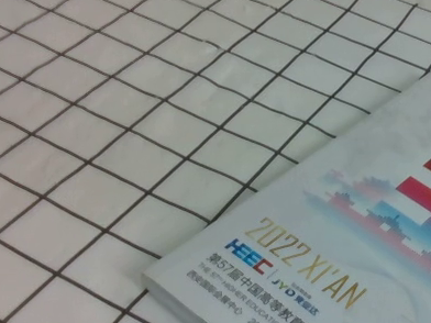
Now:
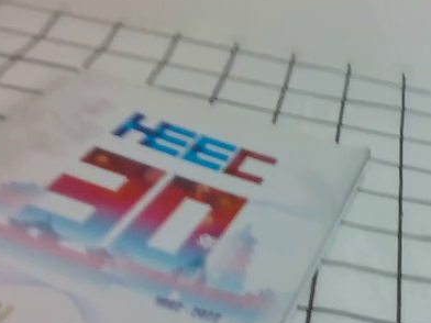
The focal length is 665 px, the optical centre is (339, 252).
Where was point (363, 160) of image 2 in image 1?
out of view
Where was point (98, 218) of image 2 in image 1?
out of view
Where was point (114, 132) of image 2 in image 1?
out of view
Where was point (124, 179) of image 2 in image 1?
out of view
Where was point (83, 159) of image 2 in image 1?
[425, 165]
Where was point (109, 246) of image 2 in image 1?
out of view
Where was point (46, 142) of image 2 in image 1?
[399, 142]
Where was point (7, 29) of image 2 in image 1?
[372, 19]
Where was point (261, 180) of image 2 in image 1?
out of view
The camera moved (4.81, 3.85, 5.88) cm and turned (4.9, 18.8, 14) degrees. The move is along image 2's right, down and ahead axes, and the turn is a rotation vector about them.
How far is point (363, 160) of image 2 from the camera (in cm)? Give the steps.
Same point in image 1: out of view, so can't triangulate
Estimated depth ≈ 47.3 cm
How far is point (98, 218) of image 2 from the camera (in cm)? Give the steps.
Same point in image 1: out of view, so can't triangulate
Estimated depth ≈ 35.4 cm
